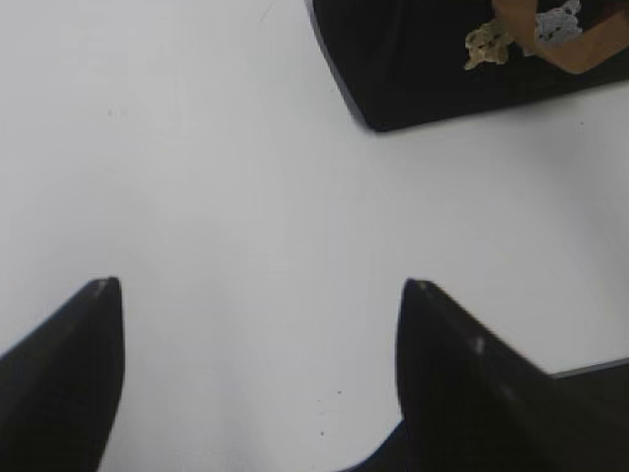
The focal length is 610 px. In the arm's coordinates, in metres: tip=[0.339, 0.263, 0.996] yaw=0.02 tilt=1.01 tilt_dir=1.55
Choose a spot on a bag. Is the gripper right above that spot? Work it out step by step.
Bag: at (433, 6)
Spot straight below the gripper: below the picture
Offset right in the picture ≈ 0.104 m
Offset up in the picture ≈ 0.228 m
Picture right, in the arm's axes = (cos(yaw), sin(yaw)) = (cos(0.02), sin(0.02)) = (1.000, 0.020)
Picture up, in the arm's axes = (-sin(yaw), cos(yaw)) = (-0.020, 1.000)
Move = offset right × picture right + offset up × picture up = 0.104 × (1.000, 0.020) + 0.228 × (-0.020, 1.000) = (0.099, 0.230) m
New position = tip + move = (0.339, 0.263) + (0.099, 0.230) = (0.438, 0.493) m
Length of the move = √(0.099² + 0.230²) = 0.250 m
Lined up (within 0.02 m)? 0.250 ≥ 0.02, so no
